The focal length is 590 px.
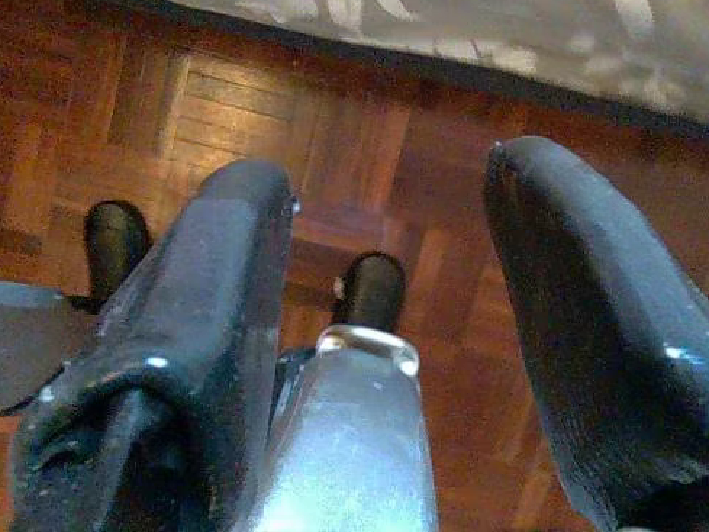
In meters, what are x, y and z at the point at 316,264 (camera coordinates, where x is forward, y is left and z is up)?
(0.696, 0.046, 0.002)

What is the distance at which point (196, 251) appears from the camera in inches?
2.60

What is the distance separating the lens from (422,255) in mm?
684

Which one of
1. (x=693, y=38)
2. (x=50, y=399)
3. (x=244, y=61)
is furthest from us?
(x=244, y=61)

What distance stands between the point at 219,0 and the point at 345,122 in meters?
0.23

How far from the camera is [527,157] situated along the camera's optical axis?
8.4cm

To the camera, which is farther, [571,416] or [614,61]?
[614,61]

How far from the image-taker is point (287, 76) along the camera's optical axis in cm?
65.7

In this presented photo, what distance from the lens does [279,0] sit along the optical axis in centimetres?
43.2

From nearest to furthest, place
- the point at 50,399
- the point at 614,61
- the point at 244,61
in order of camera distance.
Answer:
the point at 50,399, the point at 614,61, the point at 244,61

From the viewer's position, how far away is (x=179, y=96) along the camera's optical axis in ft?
2.20

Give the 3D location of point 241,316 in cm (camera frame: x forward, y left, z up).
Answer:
(6.2, 1.2, -0.5)

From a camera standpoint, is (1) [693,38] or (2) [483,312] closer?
(1) [693,38]

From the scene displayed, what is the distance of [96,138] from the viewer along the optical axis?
68.8cm

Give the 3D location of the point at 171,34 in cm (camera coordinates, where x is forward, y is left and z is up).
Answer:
(65.8, 20.7, 26.3)

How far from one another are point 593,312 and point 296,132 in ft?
2.08

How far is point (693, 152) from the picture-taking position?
0.64 metres

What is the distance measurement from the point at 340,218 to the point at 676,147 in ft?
1.30

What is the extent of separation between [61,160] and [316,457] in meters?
0.63

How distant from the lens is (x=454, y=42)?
450mm

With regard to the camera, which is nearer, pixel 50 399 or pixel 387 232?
pixel 50 399

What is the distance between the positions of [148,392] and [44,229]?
2.430ft
